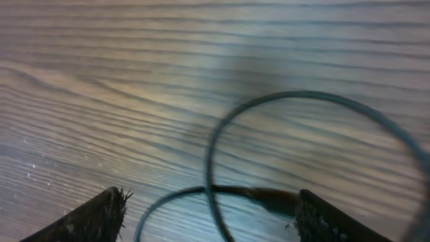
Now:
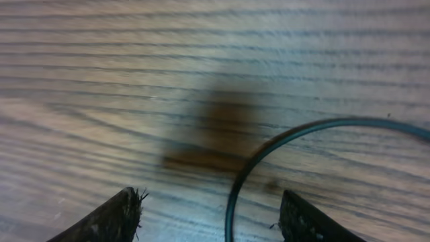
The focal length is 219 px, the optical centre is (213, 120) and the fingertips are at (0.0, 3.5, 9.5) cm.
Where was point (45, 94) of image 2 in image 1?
[75, 68]
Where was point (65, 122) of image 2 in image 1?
[89, 89]
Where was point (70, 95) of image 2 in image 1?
[93, 68]
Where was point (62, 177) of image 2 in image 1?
[88, 130]
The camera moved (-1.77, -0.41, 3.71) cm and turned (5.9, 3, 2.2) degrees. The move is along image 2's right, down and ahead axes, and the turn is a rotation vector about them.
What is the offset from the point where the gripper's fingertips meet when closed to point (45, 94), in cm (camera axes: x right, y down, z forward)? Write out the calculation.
Match in image 1: (75, 68)
Lens distortion: small
With the camera's turn undone = (75, 68) rotated by (-5.9, -3, -2.2) degrees = (60, 96)
Parallax in x = 60 - 45 = 15 px
Pixels from centre = 60 - 213 = -153 px
Depth = (focal length × move right - pixels from centre × move ahead) / parallax = (219 × (-1.77) - (-153) × 3.71) / 15 = (-387.63 - (-567.63)) / 15 = 180 / 15 = 12.0 cm
Right of the camera = (x - centre x) × depth / focal length = (45 - 213) × 12.0 / 219 = -9.2 cm
Down from the camera = (y - centre y) × depth / focal length = (94 - 120) × 12.0 / 219 = -1.4 cm
From the fingertips = (right, down, depth) - fingertips = (-9.2, -1.4, 12.0) - (0.0, 3.5, 9.5) = (-9.2, -4.9, 2.5) cm
Between the fingers? no
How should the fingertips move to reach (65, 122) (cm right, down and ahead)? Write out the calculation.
Match in image 1: (89, 89)
Lens distortion: small
With the camera's turn undone = (89, 89) rotated by (-5.9, -3, -2.2) degrees = (74, 116)
Parallax in x = 74 - 65 = 9 px, too small to triangulate
Estimated depth ≈ 12.4 cm
Right of the camera = (x - centre x) × depth / focal length = (65 - 213) × 12.4 / 219 = -8.4 cm
Down from the camera = (y - centre y) × depth / focal length = (122 - 120) × 12.4 / 219 = 0.1 cm
From the fingertips = (right, down, depth) - fingertips = (-8.4, 0.1, 12.4) - (0.0, 3.5, 9.5) = (-8.4, -3.4, 2.9) cm
Between the fingers? no
